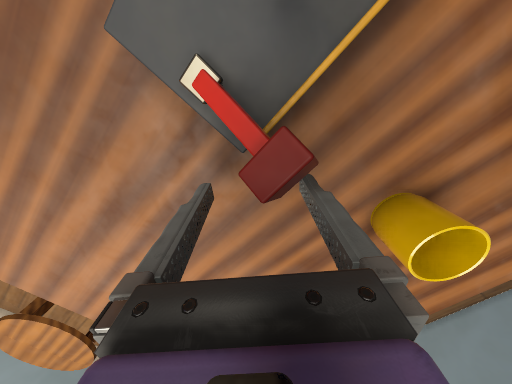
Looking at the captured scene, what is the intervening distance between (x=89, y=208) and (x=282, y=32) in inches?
10.50

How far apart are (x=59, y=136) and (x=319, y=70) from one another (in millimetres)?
246

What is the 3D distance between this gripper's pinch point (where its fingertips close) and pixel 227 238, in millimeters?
95

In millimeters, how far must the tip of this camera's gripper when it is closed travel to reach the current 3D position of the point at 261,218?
59

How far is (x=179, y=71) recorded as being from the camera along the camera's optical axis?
12.4 centimetres

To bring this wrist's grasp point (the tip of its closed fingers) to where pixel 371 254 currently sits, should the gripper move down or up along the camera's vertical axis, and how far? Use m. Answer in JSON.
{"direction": "down", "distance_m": 0.031}

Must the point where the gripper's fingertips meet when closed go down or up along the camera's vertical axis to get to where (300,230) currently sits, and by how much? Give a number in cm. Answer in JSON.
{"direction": "down", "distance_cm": 5.2}

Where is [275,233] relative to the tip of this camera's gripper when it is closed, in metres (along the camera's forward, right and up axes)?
(0.055, 0.025, -0.057)

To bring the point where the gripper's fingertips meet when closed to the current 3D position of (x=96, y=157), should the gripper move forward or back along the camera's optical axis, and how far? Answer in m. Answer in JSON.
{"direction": "forward", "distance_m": 0.019}

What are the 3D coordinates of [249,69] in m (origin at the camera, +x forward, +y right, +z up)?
(0.122, -0.004, 0.083)

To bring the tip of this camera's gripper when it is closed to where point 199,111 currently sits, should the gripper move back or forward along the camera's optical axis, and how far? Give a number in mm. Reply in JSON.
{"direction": "back", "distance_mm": 34}

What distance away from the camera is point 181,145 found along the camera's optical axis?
7.06 inches

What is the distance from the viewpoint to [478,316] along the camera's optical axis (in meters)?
1.395

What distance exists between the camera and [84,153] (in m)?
0.185

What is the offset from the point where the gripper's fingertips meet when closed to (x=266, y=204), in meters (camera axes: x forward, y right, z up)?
(0.038, 0.012, -0.019)

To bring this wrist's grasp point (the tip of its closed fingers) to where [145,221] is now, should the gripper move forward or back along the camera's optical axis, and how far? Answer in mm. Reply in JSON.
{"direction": "forward", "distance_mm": 52}

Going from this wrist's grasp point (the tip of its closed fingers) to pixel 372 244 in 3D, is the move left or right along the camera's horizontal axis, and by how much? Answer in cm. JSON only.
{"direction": "right", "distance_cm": 5.3}

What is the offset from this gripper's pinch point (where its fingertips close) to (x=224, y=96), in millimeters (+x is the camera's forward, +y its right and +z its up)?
(-56, -19, 54)

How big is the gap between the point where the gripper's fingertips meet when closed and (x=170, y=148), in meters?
0.095

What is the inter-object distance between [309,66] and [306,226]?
6.35 inches
